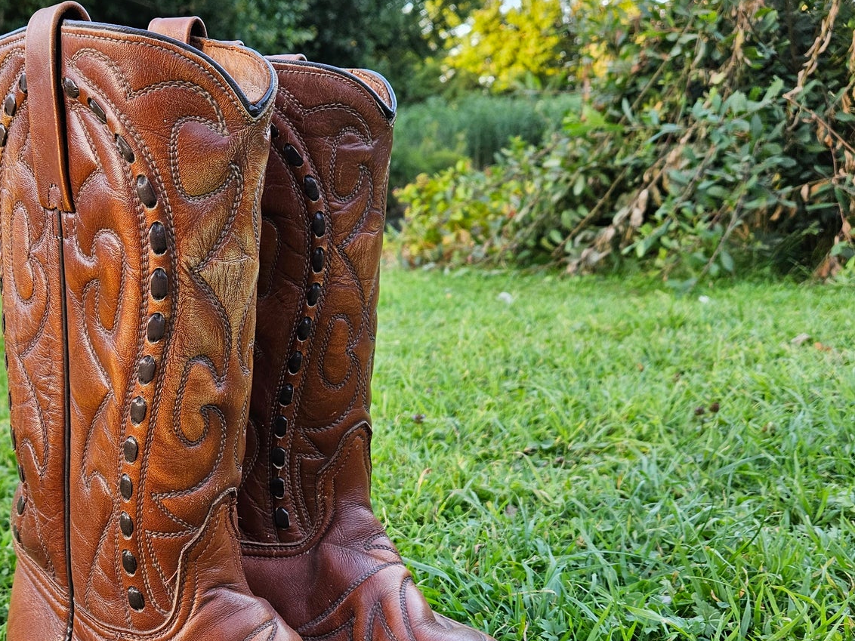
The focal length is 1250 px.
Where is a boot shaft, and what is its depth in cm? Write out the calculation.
Location: (125, 293)
Opposite edges: (125, 31), (125, 629)
Size in pixels = 629 - 31 = 598 px
True size ~ 26.1 cm
Depth = focal length * true size / size in pixels = 1250 * 26.1 / 598 = 54.6 cm
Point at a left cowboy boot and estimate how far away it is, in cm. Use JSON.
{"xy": [331, 450], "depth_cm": 66.0}
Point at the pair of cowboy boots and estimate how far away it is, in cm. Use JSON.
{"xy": [158, 454], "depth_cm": 55.1}
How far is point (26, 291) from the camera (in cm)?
57.6
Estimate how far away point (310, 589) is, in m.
0.659
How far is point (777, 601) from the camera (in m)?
0.691
